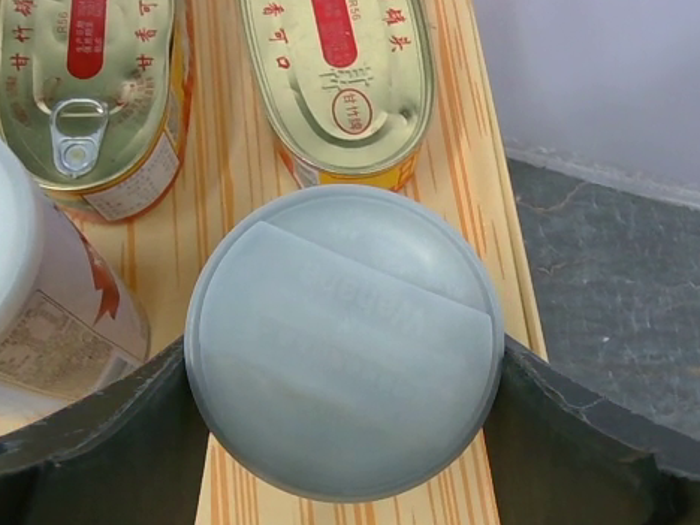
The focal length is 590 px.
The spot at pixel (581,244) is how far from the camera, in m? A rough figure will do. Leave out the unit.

0.58

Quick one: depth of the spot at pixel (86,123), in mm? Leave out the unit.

221

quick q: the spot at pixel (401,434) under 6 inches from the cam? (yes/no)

Yes

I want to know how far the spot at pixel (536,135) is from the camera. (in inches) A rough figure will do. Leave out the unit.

23

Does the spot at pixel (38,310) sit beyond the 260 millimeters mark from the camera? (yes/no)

No

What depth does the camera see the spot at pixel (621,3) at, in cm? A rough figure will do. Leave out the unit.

42

